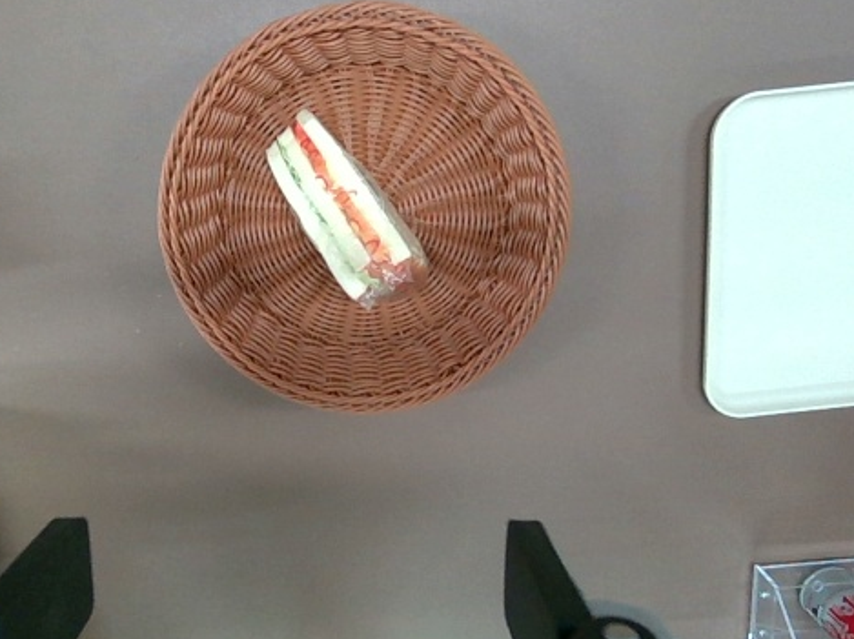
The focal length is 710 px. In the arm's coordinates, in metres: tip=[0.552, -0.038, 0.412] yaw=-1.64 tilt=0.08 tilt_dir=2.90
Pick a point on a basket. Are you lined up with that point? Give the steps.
Basket: at (226, 297)
Spot straight below the gripper: (340, 278)
Offset right in the image ≈ -0.091 m
Offset up in the image ≈ -0.034 m
Image right, in the arm's axes = (cos(yaw), sin(yaw)) = (cos(-1.64), sin(-1.64)) = (-0.069, -0.998)
Image up, in the arm's axes = (-sin(yaw), cos(yaw)) = (0.998, -0.069)
Move = offset right × image right + offset up × image up = -0.091 × (-0.069, -0.998) + (-0.034) × (0.998, -0.069) = (-0.028, 0.093) m
New position = tip + move = (0.552, -0.038) + (-0.028, 0.093) = (0.524, 0.055) m
Length of the move = √((-0.028)² + 0.093²) = 0.097 m
Lined up (within 0.02 m)? 0.097 ≥ 0.02, so no
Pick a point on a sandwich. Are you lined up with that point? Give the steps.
Sandwich: at (346, 206)
Spot straight below the gripper: (340, 278)
Offset right in the image ≈ 0.004 m
Offset up in the image ≈ 0.042 m
Image right, in the arm's axes = (cos(yaw), sin(yaw)) = (cos(-1.64), sin(-1.64)) = (-0.069, -0.998)
Image up, in the arm's axes = (-sin(yaw), cos(yaw)) = (0.998, -0.069)
Move = offset right × image right + offset up × image up = 0.004 × (-0.069, -0.998) + 0.042 × (0.998, -0.069) = (0.042, -0.007) m
New position = tip + move = (0.552, -0.038) + (0.042, -0.007) = (0.594, -0.045) m
Length of the move = √(0.042² + (-0.007)²) = 0.043 m
Lined up (within 0.02 m)? 0.043 ≥ 0.02, so no
